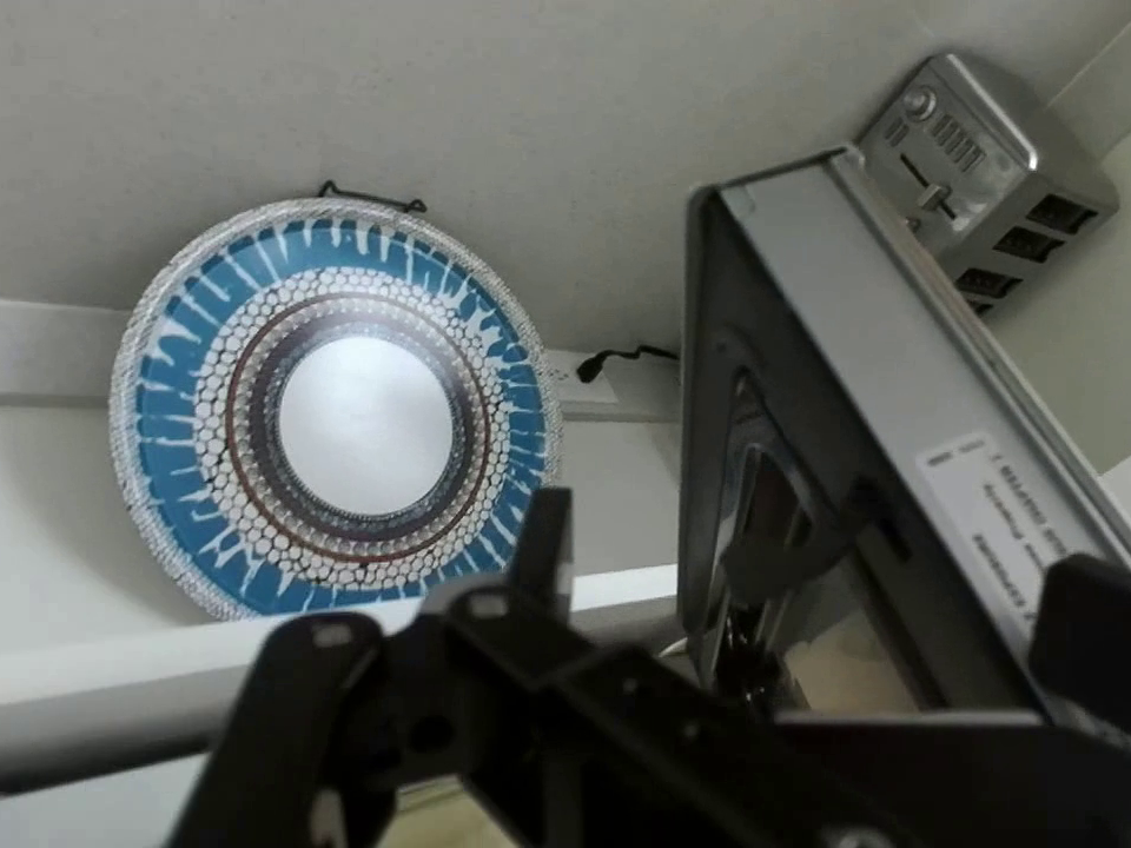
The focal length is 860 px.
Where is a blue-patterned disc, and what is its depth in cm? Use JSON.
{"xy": [336, 410], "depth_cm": 79.5}
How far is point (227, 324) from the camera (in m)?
0.734
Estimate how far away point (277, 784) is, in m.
0.084
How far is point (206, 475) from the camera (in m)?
0.706
